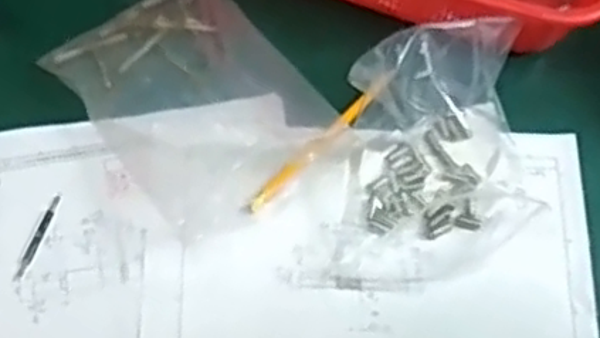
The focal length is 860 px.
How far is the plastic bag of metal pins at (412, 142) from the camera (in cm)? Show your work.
Endpoints: (420, 25), (418, 285)
Real size ≈ 17.1 cm
Apparent size = sqrt((420 - 418)^2 + (285 - 25)^2) = 260 px
Distance = focal length * real size / apparent size = 860 * 17.1 / 260 = 56.6 cm
